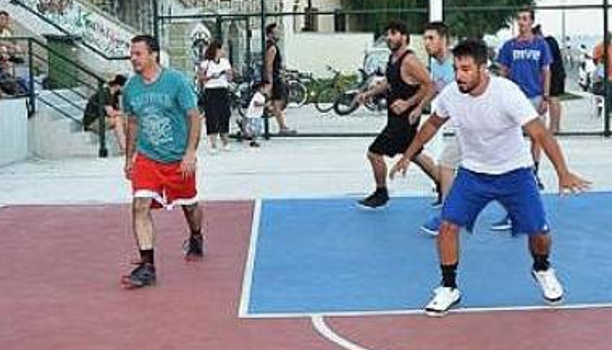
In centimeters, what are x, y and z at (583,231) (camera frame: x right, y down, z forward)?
(253, 51, 1114)

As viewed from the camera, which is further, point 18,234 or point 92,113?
point 92,113

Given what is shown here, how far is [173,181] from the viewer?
9.32 metres

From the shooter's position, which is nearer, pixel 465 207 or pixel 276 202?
pixel 465 207

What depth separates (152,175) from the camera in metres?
9.24

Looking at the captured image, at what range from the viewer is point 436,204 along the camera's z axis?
12711 mm

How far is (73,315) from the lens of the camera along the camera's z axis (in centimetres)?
827

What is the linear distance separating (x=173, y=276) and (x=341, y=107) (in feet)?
63.6

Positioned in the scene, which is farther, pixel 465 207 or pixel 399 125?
pixel 399 125

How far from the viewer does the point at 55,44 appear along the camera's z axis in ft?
78.3

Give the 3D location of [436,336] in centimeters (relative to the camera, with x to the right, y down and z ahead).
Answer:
(79, 97, 740)

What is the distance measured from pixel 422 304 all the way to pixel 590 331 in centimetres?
124

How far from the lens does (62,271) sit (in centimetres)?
986

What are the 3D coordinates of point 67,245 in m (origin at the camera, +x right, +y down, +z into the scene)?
(-2.17, 0.65, 11.12)

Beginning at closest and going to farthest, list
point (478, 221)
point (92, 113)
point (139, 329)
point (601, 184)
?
point (139, 329) < point (478, 221) < point (601, 184) < point (92, 113)

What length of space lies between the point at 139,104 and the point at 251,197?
4866 mm

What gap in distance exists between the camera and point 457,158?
11.3 metres

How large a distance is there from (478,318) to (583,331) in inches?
26.9

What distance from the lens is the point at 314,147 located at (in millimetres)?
20109

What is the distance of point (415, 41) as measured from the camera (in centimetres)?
4388

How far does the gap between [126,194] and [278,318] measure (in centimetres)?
679

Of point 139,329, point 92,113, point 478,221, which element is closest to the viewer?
point 139,329

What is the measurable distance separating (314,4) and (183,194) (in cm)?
4549
